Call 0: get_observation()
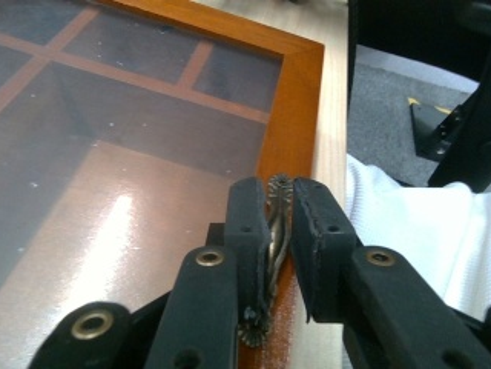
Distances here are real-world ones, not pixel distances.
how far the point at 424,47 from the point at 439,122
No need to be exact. 38 cm
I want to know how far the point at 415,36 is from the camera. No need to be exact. 117 cm
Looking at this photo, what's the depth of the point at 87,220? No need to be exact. 16 cm
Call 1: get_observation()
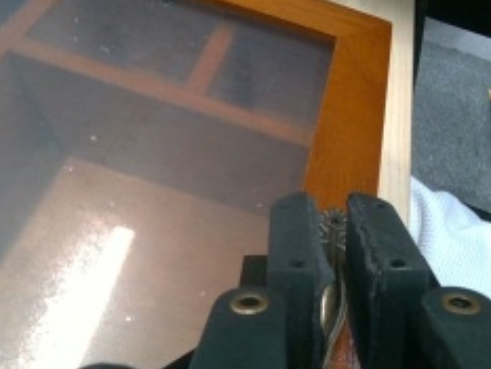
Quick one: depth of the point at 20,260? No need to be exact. 15 cm
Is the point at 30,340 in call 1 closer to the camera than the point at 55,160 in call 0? yes
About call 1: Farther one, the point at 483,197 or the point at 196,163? the point at 483,197
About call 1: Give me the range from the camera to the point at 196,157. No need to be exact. 18 cm
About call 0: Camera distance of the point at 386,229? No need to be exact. 24 cm
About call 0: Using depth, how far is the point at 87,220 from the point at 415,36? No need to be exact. 133 cm
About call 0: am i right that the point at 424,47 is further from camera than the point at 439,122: no
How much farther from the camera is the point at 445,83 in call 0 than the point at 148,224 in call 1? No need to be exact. 149 cm
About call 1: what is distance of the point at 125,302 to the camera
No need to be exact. 15 cm
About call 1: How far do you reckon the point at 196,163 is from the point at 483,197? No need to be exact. 125 cm
